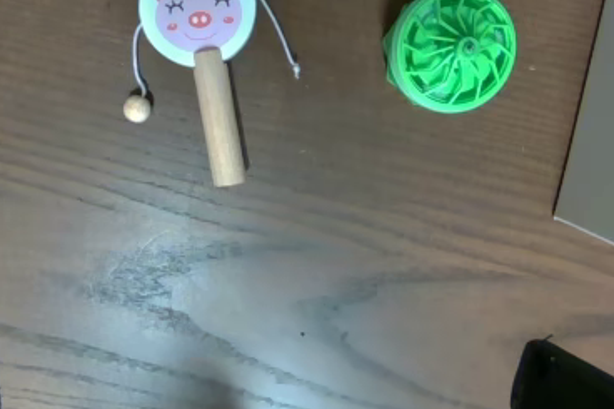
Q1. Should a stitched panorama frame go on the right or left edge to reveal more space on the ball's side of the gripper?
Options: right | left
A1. left

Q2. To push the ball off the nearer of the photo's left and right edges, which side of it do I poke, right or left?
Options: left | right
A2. right

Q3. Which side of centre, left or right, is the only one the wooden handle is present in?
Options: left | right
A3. left

